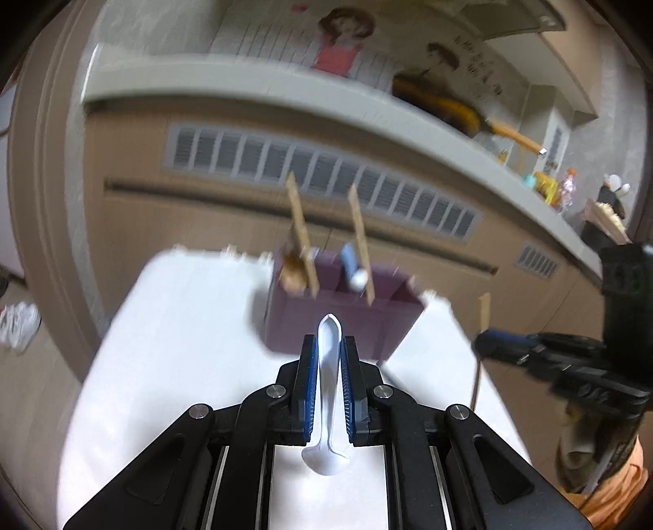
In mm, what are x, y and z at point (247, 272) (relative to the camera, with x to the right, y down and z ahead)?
(-135, -4, 404)

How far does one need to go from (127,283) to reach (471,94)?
1.357m

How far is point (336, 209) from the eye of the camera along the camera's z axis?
40.4 cm

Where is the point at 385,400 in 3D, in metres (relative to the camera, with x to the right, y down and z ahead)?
(0.019, 0.040, 0.073)

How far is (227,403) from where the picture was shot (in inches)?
8.61

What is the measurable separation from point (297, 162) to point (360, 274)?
0.635 ft

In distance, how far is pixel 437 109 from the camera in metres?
0.486

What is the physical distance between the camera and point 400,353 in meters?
0.364

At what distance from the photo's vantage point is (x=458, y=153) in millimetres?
341

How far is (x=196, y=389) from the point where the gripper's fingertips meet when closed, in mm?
184

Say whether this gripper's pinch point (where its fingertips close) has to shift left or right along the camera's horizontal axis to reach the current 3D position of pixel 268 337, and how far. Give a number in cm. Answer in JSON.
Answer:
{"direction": "left", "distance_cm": 6.9}

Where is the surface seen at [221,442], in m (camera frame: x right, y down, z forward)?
(-0.033, 0.052, 0.060)

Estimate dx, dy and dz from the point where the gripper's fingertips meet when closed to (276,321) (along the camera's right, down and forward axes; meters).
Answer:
(-0.055, 0.015, 0.133)

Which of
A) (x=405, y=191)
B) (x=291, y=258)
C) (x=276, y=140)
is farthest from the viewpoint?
(x=405, y=191)

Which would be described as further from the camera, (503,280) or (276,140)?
(503,280)

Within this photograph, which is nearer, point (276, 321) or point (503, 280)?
point (276, 321)

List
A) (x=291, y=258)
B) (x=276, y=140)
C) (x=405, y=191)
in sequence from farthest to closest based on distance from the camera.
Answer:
(x=405, y=191)
(x=276, y=140)
(x=291, y=258)

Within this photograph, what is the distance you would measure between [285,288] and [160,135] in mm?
325

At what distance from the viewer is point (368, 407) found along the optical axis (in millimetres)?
75

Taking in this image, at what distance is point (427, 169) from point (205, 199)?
0.376 metres

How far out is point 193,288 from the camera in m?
0.335

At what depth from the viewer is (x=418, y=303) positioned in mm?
306

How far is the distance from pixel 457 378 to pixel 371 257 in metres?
0.268

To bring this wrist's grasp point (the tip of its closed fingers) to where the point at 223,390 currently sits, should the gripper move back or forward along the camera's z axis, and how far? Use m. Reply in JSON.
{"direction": "forward", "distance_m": 0.099}

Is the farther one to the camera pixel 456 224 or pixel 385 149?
pixel 456 224

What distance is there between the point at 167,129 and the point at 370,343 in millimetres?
436

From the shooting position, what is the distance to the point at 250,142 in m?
0.322
